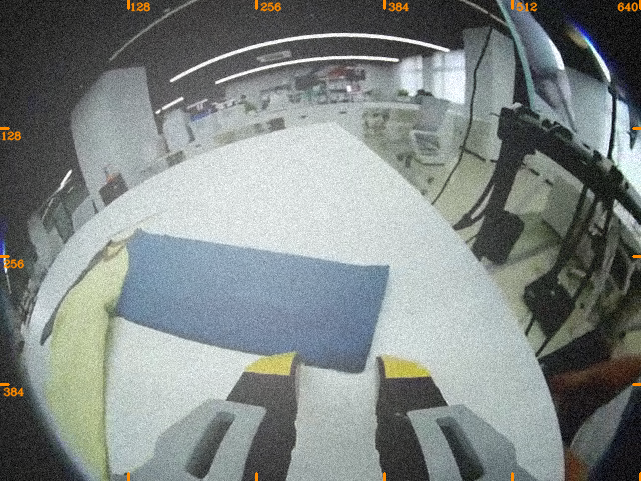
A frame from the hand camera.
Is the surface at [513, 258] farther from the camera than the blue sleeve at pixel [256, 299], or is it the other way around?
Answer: The surface at [513, 258]
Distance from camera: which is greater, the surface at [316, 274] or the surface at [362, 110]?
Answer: The surface at [362, 110]
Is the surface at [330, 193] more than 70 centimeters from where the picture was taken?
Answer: No
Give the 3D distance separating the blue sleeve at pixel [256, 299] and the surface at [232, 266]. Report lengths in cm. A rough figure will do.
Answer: 6 centimeters
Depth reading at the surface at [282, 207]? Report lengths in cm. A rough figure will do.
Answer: 27 centimeters
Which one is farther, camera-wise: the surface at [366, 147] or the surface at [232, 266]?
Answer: The surface at [366, 147]
